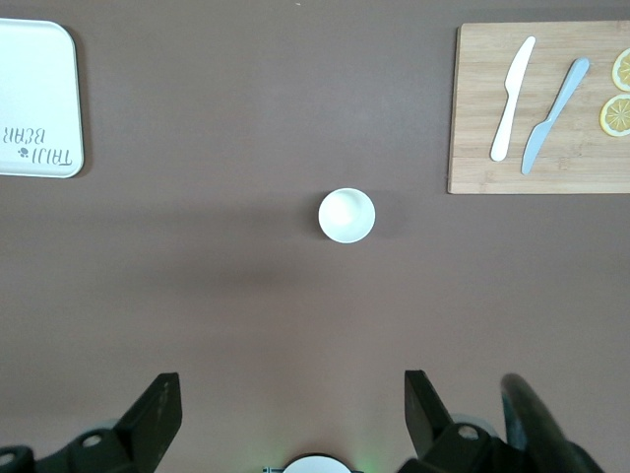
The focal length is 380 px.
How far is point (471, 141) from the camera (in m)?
0.56
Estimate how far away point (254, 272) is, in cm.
62.3
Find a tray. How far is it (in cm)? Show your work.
Location: (34, 98)
Edge pixels: (42, 21), (42, 176)
Span in the image = 176 - 21 = 155 px
True span ≈ 22.3 cm
Distance = focal length × true span / span in the image = 380 × 22.3 / 155 = 54.7 cm
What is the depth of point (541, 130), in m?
0.56
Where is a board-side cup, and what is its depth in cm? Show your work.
Location: (346, 216)
Edge pixels: (346, 188), (346, 242)
Span in the image = 242 - 188 = 54 px
True span ≈ 8.0 cm
Distance = focal length × true span / span in the image = 380 × 8.0 / 54 = 56.3 cm
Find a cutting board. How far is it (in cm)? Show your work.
Location: (482, 108)
Edge pixels: (538, 23), (538, 193)
Span in the image = 193 - 23 = 170 px
True span ≈ 24.1 cm
Distance = focal length × true span / span in the image = 380 × 24.1 / 170 = 53.9 cm
